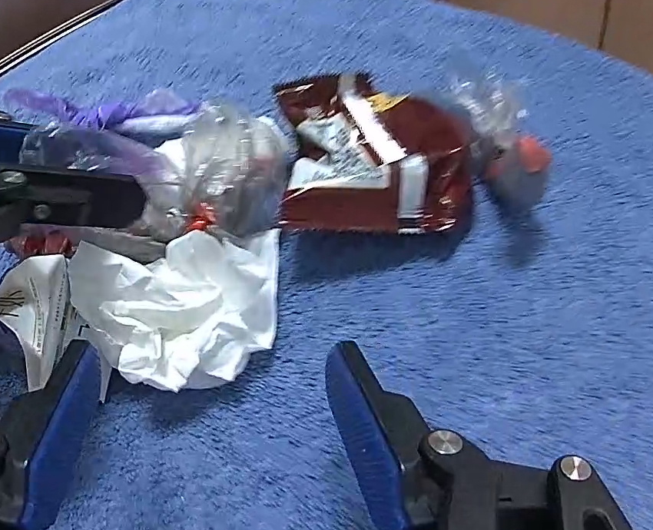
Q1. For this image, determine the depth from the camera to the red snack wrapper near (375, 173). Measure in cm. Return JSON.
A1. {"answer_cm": 18.3}

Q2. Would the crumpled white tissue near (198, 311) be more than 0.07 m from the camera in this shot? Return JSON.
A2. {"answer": true}

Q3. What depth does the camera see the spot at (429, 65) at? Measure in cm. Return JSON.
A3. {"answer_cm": 28.5}

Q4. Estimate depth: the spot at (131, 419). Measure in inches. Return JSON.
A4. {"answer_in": 6.3}

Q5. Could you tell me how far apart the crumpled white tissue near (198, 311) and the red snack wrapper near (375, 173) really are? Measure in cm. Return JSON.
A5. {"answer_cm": 8.7}

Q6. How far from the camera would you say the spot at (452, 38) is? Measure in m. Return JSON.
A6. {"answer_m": 0.305}

